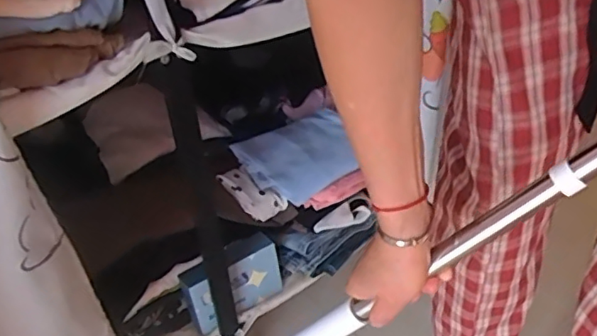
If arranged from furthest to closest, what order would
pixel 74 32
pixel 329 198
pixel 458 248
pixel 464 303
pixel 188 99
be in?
pixel 188 99
pixel 329 198
pixel 464 303
pixel 74 32
pixel 458 248

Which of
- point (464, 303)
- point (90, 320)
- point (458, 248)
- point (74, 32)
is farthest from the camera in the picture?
point (464, 303)

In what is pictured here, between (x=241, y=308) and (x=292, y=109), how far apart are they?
39.6 cm

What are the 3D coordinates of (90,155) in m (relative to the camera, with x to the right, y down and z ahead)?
(-0.367, -0.022, 0.996)

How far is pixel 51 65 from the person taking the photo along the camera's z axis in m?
0.506

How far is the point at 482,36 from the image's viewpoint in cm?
48.8

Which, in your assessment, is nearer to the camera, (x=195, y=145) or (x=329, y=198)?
(x=329, y=198)

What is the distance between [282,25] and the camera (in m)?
0.655

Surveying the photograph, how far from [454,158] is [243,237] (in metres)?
0.369

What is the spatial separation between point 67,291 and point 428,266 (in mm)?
359

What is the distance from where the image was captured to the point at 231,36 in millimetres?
618

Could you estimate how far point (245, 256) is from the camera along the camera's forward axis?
83.1cm

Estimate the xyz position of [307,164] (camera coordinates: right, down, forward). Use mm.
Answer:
(14, -5, 890)

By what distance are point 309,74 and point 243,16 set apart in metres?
0.462

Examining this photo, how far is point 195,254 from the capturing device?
0.816 m

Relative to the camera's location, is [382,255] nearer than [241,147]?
Yes

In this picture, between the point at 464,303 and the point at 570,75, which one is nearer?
the point at 570,75

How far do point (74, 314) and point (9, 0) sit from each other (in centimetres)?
30.7

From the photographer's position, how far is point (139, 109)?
0.971 meters

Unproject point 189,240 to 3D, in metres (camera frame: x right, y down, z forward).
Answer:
(-0.159, 0.106, 0.817)

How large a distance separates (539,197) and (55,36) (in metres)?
0.431

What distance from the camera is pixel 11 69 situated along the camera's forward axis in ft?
1.601

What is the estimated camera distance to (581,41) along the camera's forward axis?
49.3 cm
